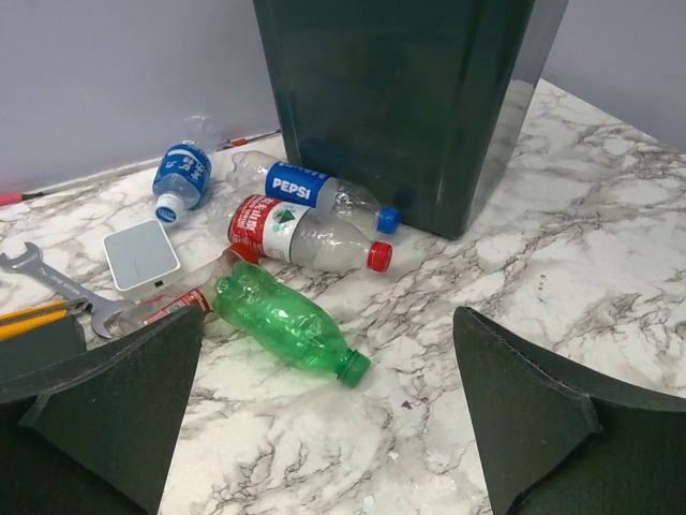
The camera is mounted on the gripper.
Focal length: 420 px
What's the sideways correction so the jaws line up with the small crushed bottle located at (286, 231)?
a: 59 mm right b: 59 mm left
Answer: b
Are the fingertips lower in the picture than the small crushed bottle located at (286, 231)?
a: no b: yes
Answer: b
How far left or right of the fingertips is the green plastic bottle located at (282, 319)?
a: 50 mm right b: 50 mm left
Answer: b
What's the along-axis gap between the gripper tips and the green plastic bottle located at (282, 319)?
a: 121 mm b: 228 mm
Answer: a
